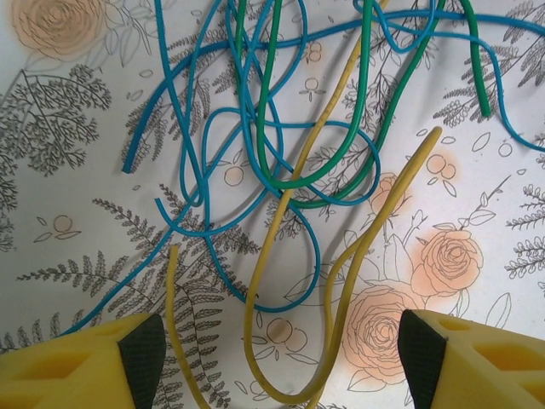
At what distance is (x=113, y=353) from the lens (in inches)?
2.70

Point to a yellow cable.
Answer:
(397, 187)

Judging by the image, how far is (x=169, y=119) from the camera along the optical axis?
14.0 centimetres

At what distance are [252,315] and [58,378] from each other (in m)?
0.080

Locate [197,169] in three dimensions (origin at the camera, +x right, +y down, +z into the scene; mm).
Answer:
(-33, -15, 139)

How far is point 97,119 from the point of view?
139 millimetres

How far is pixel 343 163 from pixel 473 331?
0.273ft

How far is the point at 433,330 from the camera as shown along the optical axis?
0.248 ft

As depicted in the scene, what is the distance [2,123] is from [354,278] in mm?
161

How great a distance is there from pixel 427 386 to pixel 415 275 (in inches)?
2.66

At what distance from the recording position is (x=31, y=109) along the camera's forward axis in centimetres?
13.9

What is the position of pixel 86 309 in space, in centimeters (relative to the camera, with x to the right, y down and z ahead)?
(-7.7, 4.3, 13.4)

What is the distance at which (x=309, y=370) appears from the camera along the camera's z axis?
136 mm

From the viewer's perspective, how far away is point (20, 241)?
0.443 ft

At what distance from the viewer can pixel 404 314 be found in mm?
91
